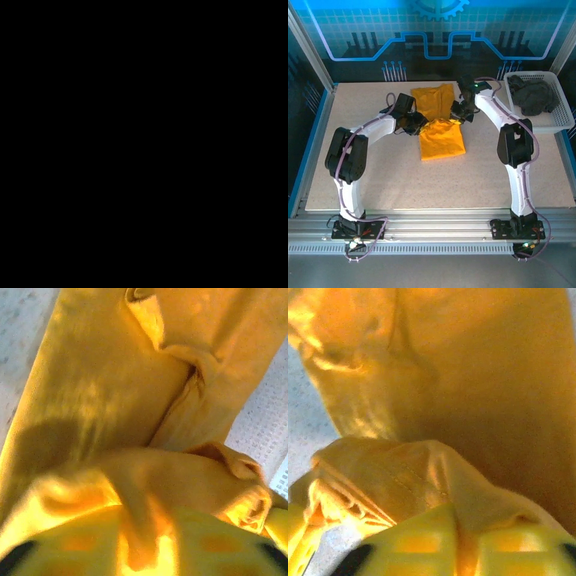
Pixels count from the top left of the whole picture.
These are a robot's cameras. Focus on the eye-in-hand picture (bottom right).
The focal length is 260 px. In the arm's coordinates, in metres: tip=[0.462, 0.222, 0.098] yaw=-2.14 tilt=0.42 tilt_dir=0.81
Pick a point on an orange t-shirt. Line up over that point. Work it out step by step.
Orange t-shirt: pixel (480, 379)
Going straight down, the gripper lands at: (516, 431)
Error right in the picture ≈ -0.024 m
Error up in the picture ≈ 0.032 m
Picture right, in the arm's axes = (cos(yaw), sin(yaw)) = (cos(-2.14), sin(-2.14)) = (-0.539, -0.842)
Picture up, in the arm's axes = (-sin(yaw), cos(yaw)) = (0.842, -0.539)
Move = error right × picture right + error up × picture up = -0.024 × (-0.539, -0.842) + 0.032 × (0.842, -0.539) = (0.040, 0.003) m
Target = tip + move = (0.462, 0.222) + (0.040, 0.003) = (0.502, 0.225) m
Length of the move = √(0.040² + 0.003²) = 0.040 m
Already lined up (within 0.02 m)? 0.040 ≥ 0.02, so no
